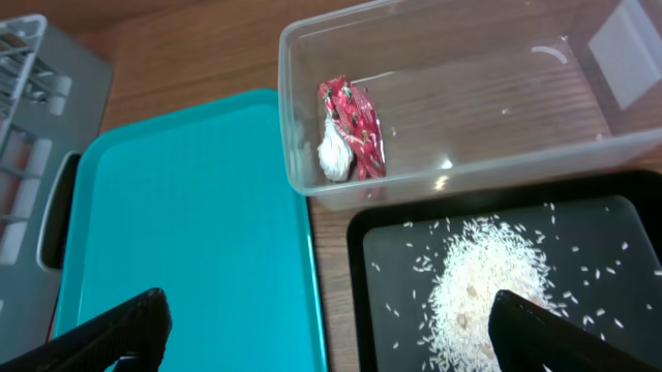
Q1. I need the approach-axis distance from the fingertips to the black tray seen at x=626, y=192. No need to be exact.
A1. 8 in

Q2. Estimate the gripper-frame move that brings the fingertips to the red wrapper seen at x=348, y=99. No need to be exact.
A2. 1 in to the right, then 0 in up, then 12 in forward

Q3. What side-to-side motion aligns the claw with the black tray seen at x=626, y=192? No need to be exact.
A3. 10 in to the right

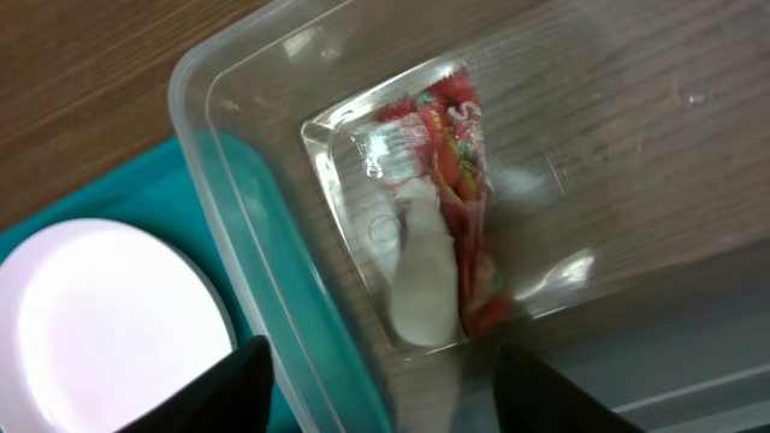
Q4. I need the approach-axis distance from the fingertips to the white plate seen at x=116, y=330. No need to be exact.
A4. 5 in

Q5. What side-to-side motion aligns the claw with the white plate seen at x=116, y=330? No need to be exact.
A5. 7 in to the left

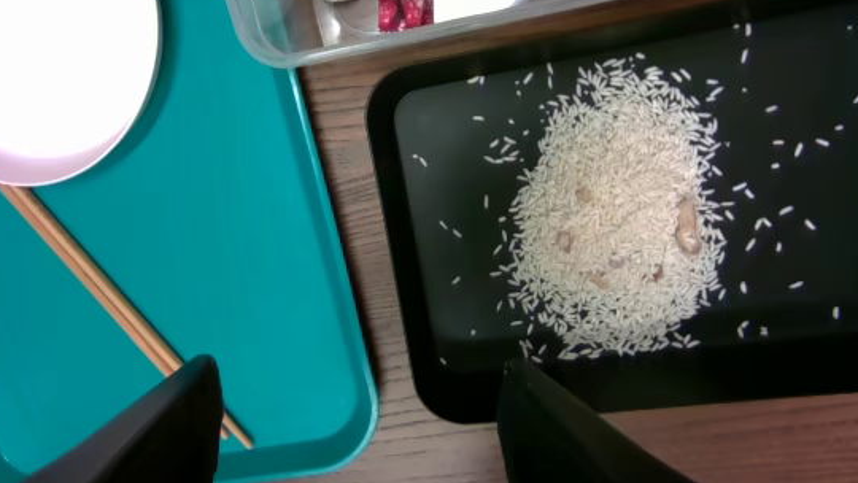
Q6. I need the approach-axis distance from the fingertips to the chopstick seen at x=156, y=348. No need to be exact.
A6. 7 in

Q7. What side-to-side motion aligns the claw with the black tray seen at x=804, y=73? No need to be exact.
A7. 9 in to the right

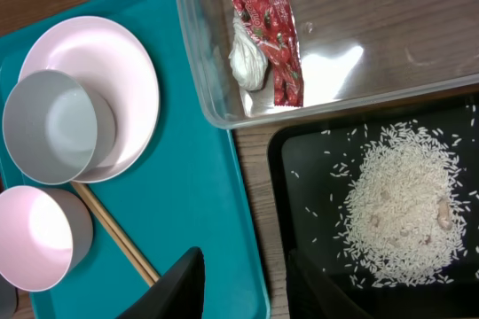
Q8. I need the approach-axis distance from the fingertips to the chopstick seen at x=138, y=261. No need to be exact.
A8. 7 in

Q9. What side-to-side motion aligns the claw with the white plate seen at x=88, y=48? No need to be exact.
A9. 7 in to the left

